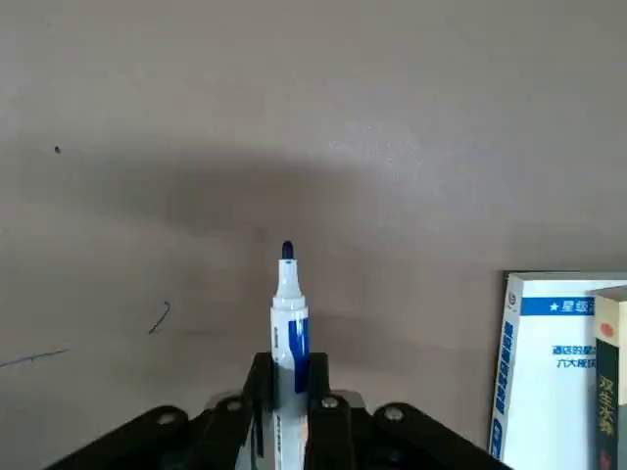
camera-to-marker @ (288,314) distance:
14.0cm
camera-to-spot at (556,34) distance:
17.3cm
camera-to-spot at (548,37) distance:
17.3cm
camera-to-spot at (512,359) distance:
18.4cm
